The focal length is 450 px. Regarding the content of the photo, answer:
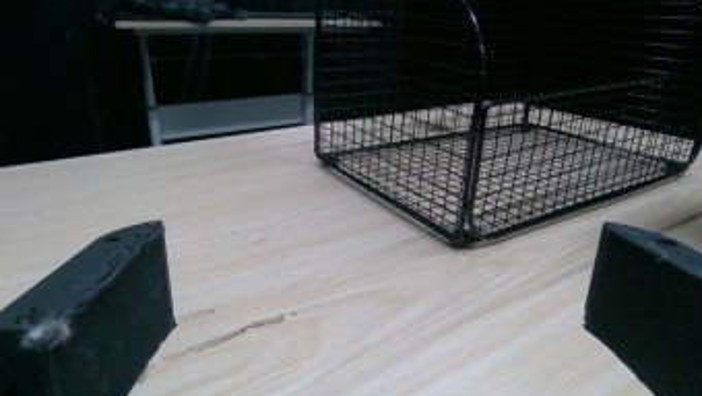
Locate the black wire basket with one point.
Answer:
(477, 116)

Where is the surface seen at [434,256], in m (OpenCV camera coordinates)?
(0.054, 0.039, 0.294)

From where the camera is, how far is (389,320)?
233 millimetres

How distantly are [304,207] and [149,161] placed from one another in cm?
18.5

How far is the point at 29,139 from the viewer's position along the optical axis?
1615 mm

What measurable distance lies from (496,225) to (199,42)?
2136 mm

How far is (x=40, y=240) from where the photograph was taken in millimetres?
293

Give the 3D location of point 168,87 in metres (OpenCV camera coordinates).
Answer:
(-0.880, -0.531, 2.140)

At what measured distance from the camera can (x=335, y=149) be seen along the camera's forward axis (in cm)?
49.0

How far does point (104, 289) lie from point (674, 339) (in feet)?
0.271

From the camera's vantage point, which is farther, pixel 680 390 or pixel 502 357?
pixel 502 357

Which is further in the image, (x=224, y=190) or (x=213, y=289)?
(x=224, y=190)

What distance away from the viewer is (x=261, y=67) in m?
2.324

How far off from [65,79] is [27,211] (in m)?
1.548

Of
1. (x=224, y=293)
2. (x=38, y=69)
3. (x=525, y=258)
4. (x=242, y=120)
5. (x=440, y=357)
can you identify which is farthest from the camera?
(x=242, y=120)

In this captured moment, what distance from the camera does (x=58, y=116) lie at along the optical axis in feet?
5.321

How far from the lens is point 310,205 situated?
363 mm

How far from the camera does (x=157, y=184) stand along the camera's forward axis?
388 mm
